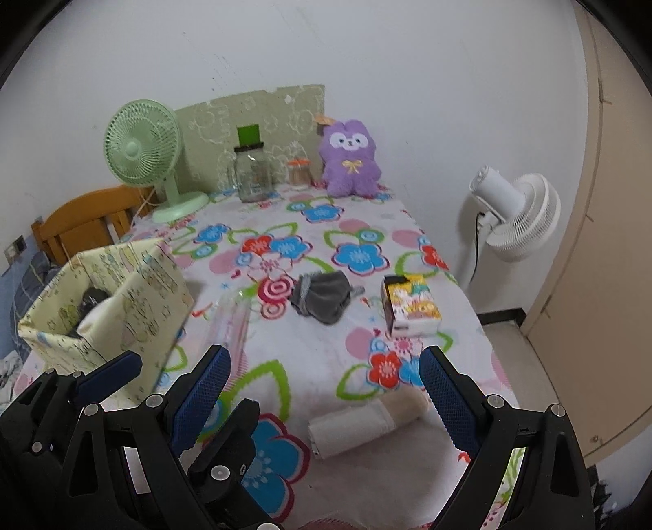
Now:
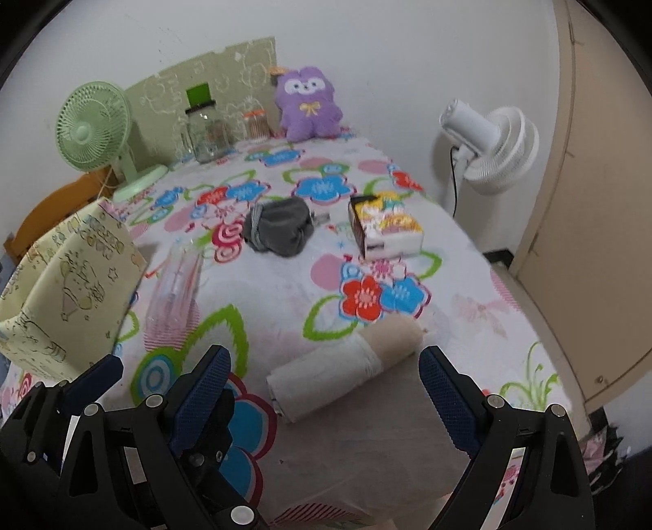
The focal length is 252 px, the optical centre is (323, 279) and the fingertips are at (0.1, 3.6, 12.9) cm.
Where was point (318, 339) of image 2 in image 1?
[347, 399]
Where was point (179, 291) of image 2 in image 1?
[231, 341]
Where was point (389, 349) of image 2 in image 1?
[401, 413]
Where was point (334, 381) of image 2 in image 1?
[358, 433]
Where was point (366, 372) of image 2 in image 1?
[383, 429]
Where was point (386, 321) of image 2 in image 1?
[401, 391]
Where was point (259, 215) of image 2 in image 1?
[309, 286]
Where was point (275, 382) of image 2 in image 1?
[314, 430]
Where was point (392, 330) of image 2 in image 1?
[405, 398]
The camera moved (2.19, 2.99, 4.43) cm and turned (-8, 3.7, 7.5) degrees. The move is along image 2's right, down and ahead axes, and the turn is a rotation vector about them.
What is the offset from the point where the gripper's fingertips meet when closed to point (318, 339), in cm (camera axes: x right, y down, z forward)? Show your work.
Same point in image 1: (347, 399)
Lens distortion: too large to triangulate
Depth ≈ 16.0 cm
Right of the camera = (x - centre x) × depth / focal length = (318 - 323) × 16.0 / 252 = -0.3 cm
Down from the camera = (y - centre y) × depth / focal length = (339 - 279) × 16.0 / 252 = 3.8 cm
Offset = (right, down, depth) - fingertips = (-0.3, 3.8, 16.0) - (0.1, 3.6, 12.9) = (-0.4, 0.2, 3.1) cm
If I closed now, would that point be between the fingertips? no
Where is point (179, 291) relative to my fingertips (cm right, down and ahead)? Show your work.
Same point in image 1: (231, 341)
Lens distortion: too large to triangulate
Depth ≈ 18.4 cm
Right of the camera ≈ -12.0 cm
Down from the camera ≈ 1.0 cm
Offset = (right, down, depth) - fingertips = (-12.0, 1.0, 18.4) - (0.1, 3.6, 12.9) = (-12.1, -2.6, 5.5) cm
If I closed now, would that point be between the fingertips? no
